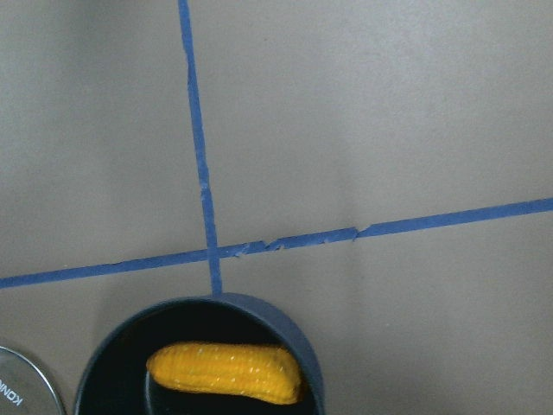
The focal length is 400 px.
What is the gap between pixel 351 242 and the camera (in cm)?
34.2

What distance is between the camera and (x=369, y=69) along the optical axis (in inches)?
13.92

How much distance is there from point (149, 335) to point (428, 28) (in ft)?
1.170

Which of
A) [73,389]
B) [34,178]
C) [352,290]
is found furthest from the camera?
[34,178]

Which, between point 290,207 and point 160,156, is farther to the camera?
point 160,156

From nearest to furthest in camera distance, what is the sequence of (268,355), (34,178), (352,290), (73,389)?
(268,355), (352,290), (73,389), (34,178)

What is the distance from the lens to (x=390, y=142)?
13.57 inches

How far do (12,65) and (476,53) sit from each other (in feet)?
1.486

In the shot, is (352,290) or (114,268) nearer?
(352,290)

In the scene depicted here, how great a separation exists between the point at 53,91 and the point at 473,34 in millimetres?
401

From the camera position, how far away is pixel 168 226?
0.370 metres

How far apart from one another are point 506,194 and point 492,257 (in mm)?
52

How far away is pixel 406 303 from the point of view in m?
0.331

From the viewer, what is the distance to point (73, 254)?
383mm

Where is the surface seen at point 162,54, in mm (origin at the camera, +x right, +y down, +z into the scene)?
(-111, -147, 388)

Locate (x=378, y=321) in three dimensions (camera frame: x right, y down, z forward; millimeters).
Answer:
(84, 96, 333)

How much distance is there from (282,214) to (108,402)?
0.667 ft

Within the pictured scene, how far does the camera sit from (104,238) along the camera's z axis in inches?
14.93

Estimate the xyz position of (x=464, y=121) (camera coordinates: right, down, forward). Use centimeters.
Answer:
(15.7, -7.1, 33.7)

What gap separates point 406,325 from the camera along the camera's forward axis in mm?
330

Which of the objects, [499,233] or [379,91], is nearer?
[499,233]

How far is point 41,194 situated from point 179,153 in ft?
0.485

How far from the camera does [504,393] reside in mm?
313
